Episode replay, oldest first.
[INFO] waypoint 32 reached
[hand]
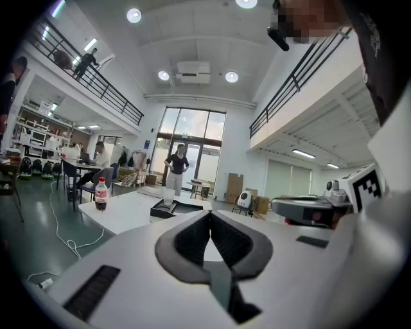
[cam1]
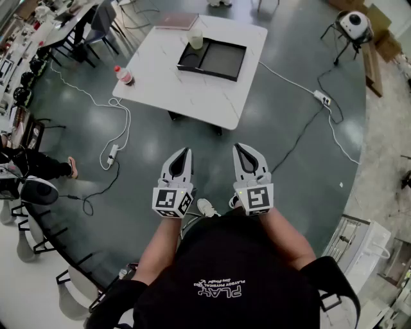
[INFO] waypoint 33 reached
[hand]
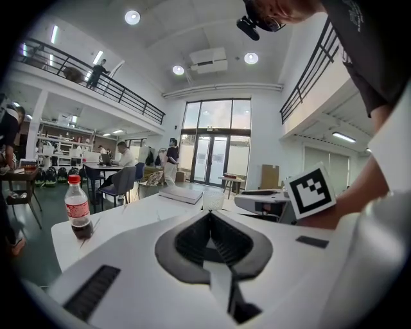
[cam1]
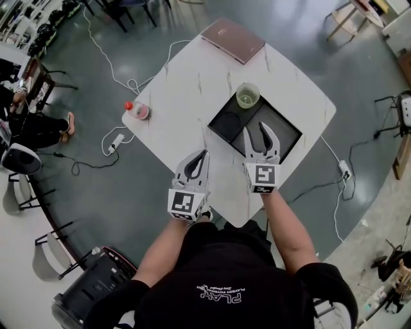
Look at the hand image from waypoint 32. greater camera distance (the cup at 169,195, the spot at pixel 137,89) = spot at pixel 137,89
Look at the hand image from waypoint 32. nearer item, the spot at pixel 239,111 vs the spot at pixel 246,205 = spot at pixel 246,205
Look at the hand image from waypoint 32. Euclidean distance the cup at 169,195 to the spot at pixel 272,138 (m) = 3.37
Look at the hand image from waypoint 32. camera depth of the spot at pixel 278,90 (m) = 2.12
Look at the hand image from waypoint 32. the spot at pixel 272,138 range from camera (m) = 2.74
